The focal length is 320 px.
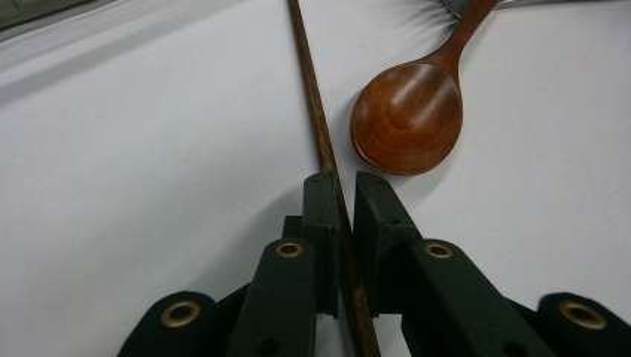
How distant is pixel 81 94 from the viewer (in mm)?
125

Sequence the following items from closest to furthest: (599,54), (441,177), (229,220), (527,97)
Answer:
(229,220), (441,177), (527,97), (599,54)

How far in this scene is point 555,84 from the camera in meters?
0.170

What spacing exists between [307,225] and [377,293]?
2.4cm

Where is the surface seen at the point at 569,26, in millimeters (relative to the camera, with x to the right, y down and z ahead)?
(156, -94, 197)

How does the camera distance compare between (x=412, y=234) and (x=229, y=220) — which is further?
(x=229, y=220)

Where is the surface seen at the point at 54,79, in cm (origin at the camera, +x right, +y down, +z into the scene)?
(-10.4, -3.9, 12.7)

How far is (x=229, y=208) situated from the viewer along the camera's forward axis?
113 mm

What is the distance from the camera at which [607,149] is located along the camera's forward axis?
15.3 centimetres

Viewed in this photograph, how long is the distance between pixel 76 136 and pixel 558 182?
19.5cm

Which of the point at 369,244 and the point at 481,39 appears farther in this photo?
the point at 481,39

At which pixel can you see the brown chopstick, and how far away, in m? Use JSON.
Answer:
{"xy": [316, 118], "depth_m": 0.135}

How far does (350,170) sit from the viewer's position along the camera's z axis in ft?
0.417

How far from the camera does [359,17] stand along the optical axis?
0.563 feet

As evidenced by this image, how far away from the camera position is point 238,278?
0.336 feet

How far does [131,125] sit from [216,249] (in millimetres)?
60

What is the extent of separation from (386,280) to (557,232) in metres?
0.094

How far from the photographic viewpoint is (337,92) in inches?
5.69
